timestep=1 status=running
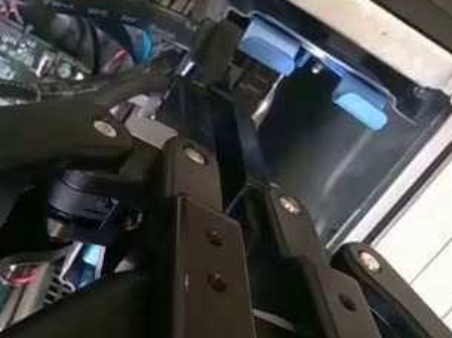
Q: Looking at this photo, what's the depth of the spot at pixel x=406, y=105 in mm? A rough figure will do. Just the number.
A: 177
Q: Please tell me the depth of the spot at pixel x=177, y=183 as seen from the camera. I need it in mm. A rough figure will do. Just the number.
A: 108
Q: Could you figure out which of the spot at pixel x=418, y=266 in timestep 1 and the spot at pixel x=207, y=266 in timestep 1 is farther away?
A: spot at pixel x=418, y=266 in timestep 1
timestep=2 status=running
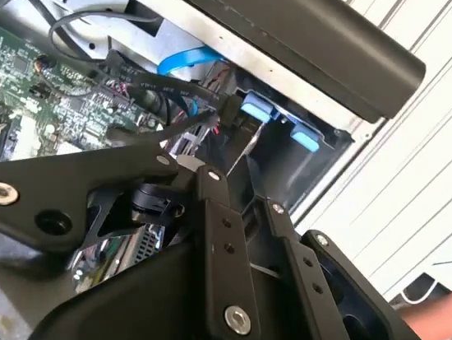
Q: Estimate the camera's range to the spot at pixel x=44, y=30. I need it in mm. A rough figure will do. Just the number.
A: 296
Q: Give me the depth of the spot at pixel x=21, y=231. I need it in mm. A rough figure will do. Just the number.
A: 62
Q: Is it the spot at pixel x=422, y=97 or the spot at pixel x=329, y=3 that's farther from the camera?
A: spot at pixel x=422, y=97
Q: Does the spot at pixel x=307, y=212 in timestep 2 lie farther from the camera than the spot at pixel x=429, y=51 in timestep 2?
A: No.
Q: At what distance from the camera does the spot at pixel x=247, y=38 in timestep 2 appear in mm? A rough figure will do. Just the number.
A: 151
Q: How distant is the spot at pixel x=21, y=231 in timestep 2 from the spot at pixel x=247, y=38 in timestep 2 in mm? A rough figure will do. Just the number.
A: 125
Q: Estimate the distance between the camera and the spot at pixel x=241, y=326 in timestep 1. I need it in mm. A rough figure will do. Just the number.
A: 80
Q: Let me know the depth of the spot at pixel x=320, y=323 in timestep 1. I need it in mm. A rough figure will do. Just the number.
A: 90
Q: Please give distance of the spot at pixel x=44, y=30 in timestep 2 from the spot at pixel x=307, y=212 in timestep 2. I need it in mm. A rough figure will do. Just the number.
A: 285
